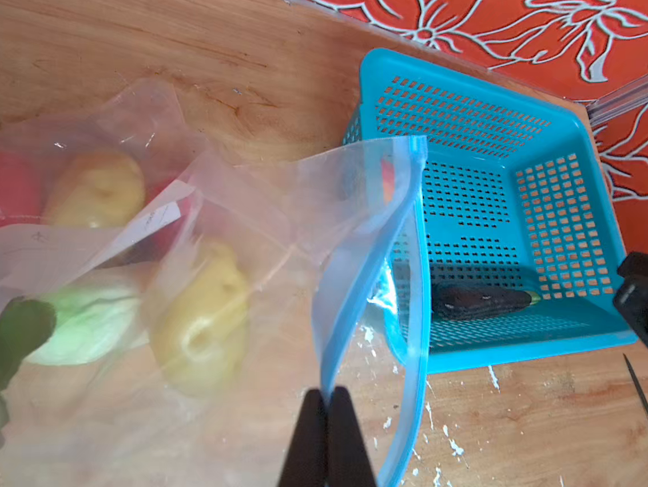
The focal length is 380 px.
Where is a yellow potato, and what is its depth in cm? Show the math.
Position in the image: (202, 331)
Edge pixels: (172, 299), (246, 344)
Size in pixels = √((246 - 172)² + (344 - 299)²) = 87 px
True size ≈ 5.6 cm
Distance = focal length × true size / size in pixels = 380 × 5.6 / 87 = 24.5 cm
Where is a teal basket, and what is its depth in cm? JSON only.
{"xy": [522, 228], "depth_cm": 54.0}
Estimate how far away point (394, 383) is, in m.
0.39
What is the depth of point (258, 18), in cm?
44.0
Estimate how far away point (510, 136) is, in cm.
50.9
